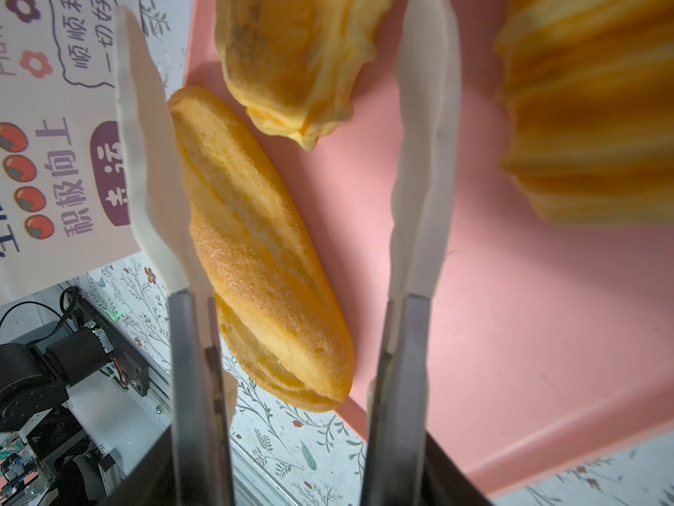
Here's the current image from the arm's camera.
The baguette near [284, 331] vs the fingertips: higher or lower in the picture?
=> higher
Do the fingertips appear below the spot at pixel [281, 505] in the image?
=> no
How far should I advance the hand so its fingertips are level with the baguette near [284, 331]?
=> around 4.8cm
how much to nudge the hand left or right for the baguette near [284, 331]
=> 0.5cm left
